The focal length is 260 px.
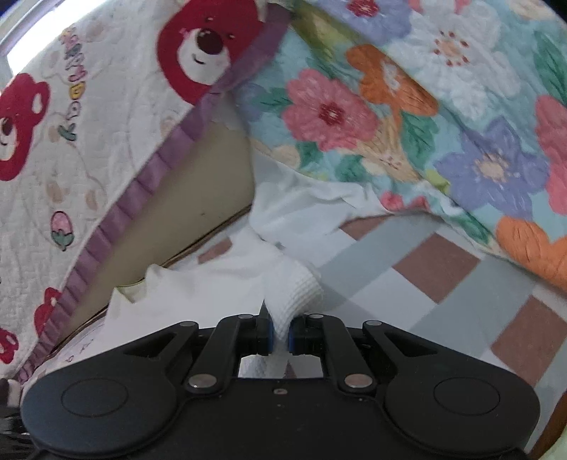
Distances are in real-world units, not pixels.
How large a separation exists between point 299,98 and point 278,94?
0.04 meters

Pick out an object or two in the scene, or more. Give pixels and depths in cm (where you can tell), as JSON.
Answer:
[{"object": "white garment", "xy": [294, 287]}, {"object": "floral quilt", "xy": [425, 117], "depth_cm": 27.7}]

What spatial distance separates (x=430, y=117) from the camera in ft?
0.89

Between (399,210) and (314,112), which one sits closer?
(399,210)

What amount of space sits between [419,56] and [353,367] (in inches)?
13.43

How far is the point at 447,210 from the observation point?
0.23 m

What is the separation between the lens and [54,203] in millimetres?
367

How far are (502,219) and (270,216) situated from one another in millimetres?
322

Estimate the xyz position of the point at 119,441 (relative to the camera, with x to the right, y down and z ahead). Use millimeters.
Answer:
(-29, 37, 32)

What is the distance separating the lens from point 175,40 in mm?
308

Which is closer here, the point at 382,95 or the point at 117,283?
the point at 382,95

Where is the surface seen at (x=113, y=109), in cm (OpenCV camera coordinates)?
(-27.7, -22.6, 34.4)

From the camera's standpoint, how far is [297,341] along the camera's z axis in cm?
9.4

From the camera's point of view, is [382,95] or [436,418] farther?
[382,95]

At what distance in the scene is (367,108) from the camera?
0.37m

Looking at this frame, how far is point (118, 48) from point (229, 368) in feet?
1.70

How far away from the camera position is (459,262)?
0.671ft

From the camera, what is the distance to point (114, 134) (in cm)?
36.0
